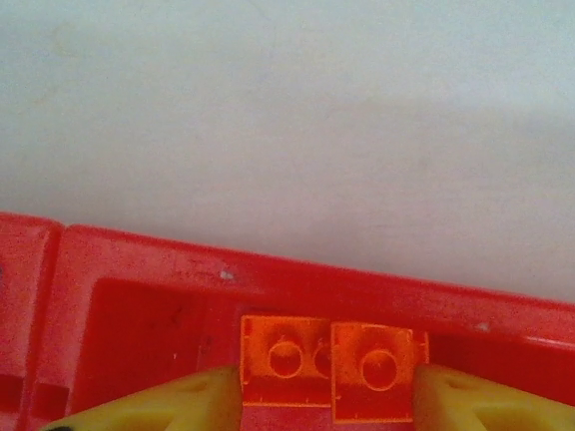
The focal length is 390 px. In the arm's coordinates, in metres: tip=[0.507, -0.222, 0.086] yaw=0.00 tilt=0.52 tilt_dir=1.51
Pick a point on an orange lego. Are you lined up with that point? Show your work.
Orange lego: pixel (285, 366)
Spot straight below the gripper: (322, 346)
Error right in the picture ≈ -0.013 m
Error up in the picture ≈ -0.007 m
Picture right, in the arm's axes = (cos(yaw), sin(yaw)) = (cos(0.00), sin(0.00)) = (1.000, 0.000)
Picture up, in the arm's axes = (-sin(yaw), cos(yaw)) = (0.000, 1.000)
Move = error right × picture right + error up × picture up = -0.013 × (1.000, 0.000) + (-0.007) × (0.000, 1.000) = (-0.013, -0.007) m
New position = tip + move = (0.507, -0.222) + (-0.013, -0.007) = (0.494, -0.229) m
Distance to move = √((-0.013)² + (-0.007)²) = 0.015 m
Lined up (within 0.02 m)? 0.015 < 0.02, so yes
